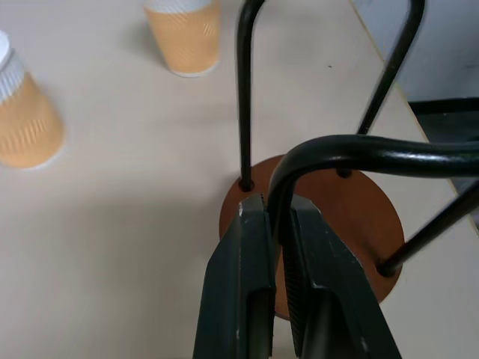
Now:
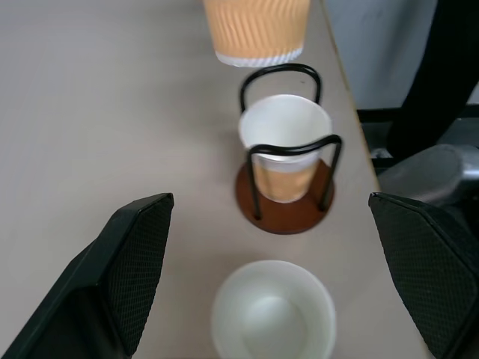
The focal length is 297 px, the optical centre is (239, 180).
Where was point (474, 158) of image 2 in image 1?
out of view
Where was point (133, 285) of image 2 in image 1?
on the gripper
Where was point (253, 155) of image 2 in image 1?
moved
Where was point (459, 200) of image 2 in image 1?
out of view
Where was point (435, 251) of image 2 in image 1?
on the gripper
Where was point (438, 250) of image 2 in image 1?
on the gripper
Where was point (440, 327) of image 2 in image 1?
on the gripper
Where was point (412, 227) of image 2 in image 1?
on the gripper
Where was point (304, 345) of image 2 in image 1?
out of view
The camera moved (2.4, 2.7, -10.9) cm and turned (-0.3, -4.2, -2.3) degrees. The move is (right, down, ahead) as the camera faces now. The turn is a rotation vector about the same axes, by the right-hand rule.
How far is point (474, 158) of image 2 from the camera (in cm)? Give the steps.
Same point in image 1: out of view, so can't triangulate
Depth by eye ≈ 40.9 cm
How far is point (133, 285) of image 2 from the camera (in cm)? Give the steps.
Same point in image 1: it moves with the camera, so can't triangulate
Depth by eye ≈ 7.0 cm
